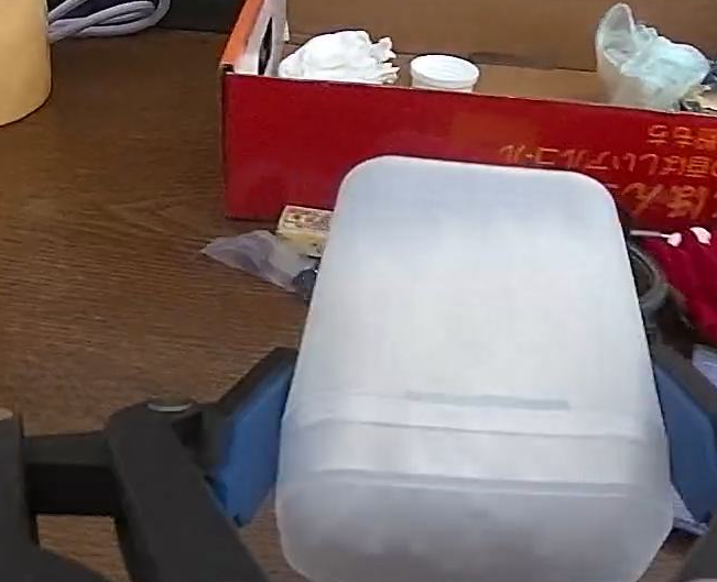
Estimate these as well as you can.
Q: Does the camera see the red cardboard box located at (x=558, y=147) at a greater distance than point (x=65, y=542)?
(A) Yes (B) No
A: (A) Yes
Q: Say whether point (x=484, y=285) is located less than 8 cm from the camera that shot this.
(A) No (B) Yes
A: (A) No
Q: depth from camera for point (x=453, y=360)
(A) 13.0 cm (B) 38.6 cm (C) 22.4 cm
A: (A) 13.0 cm
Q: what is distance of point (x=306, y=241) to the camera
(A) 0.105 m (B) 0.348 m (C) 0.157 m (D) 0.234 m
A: (B) 0.348 m
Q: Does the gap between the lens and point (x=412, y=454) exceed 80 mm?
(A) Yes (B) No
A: (A) Yes
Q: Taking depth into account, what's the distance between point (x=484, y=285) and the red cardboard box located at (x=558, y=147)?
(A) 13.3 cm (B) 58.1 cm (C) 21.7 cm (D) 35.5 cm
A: (C) 21.7 cm
